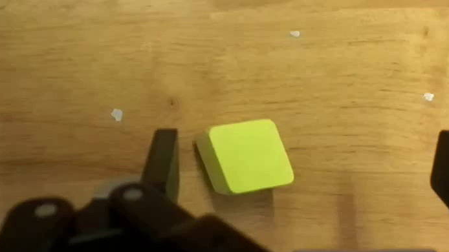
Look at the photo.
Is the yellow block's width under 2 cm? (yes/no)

No

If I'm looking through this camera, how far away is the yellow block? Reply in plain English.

The range from the camera to the yellow block is 21.2 cm.

